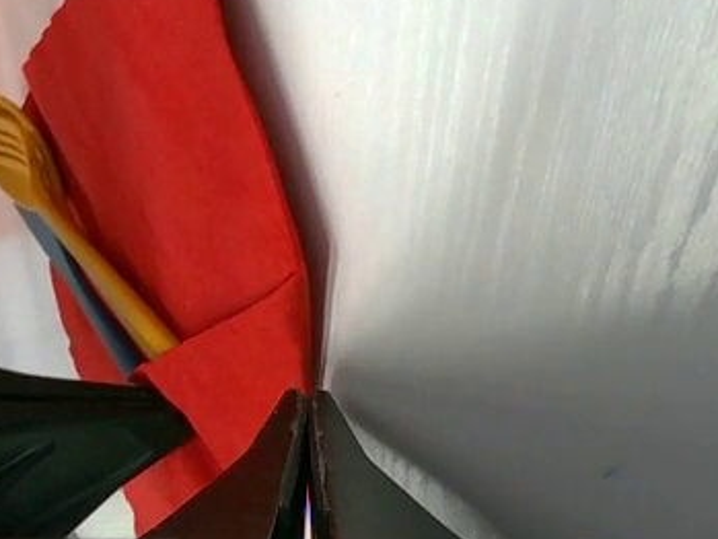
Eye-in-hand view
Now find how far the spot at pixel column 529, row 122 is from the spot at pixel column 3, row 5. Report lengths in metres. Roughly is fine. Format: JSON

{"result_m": 0.25}

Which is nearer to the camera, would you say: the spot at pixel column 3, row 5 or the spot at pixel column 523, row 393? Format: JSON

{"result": "spot at pixel column 523, row 393"}

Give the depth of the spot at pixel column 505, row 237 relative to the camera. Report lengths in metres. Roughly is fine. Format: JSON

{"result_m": 0.11}

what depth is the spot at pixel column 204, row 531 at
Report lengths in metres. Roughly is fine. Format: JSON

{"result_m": 0.08}

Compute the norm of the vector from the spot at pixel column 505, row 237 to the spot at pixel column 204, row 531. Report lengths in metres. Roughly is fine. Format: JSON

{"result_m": 0.05}

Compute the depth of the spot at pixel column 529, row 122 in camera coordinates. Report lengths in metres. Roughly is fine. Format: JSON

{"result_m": 0.10}

